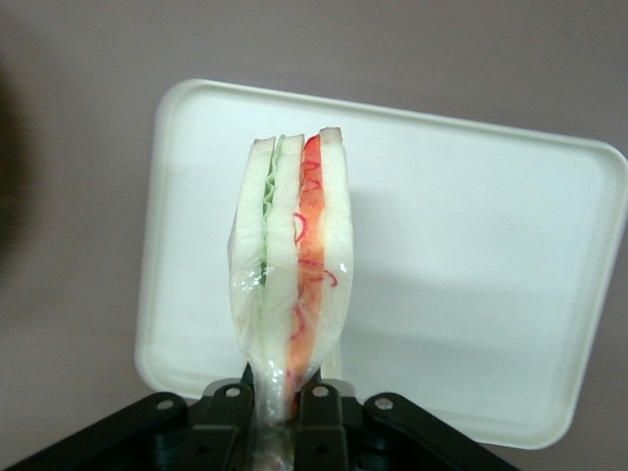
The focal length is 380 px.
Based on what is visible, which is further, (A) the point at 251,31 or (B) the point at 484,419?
(B) the point at 484,419

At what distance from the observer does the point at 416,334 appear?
33.0cm

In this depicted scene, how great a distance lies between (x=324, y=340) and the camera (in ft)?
0.426

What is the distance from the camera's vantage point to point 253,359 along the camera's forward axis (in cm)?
12.6

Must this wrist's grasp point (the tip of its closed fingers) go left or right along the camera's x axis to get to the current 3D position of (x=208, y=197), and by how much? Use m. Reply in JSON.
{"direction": "left", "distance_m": 0.079}

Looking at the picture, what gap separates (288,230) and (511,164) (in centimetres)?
24.6

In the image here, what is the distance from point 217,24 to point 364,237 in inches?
8.27

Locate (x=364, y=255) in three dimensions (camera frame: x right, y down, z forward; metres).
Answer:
(0.040, 0.013, 0.323)

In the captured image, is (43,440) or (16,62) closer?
(16,62)

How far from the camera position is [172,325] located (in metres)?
0.334

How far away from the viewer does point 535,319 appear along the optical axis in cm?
32.7

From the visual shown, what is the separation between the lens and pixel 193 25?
30.4 cm

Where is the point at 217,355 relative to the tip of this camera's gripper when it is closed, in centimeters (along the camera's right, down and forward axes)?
(-7.6, 5.0, 17.4)

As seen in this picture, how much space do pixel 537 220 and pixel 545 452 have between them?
21.2cm

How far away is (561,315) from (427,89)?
0.223 m

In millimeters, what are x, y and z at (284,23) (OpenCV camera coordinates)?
(-26, -174, 302)

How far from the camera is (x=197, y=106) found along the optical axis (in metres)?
0.310

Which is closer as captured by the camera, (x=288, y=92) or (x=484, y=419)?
(x=288, y=92)

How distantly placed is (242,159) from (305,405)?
242mm

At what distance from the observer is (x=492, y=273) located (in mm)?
322

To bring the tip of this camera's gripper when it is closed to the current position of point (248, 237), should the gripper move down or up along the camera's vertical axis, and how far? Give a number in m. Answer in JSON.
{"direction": "up", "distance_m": 0.053}

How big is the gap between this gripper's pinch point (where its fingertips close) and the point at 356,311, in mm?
172

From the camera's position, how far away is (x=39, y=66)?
0.309m

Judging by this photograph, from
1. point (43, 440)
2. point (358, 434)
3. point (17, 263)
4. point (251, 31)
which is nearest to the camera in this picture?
point (358, 434)

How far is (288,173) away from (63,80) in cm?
26.4

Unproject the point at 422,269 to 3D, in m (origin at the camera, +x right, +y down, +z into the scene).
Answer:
(0.090, 0.024, 0.323)

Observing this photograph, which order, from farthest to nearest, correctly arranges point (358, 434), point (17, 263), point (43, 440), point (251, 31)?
1. point (43, 440)
2. point (17, 263)
3. point (251, 31)
4. point (358, 434)
